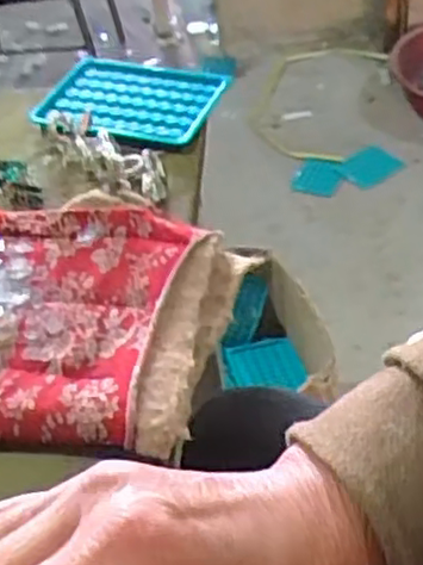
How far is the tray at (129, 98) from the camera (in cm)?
61.0
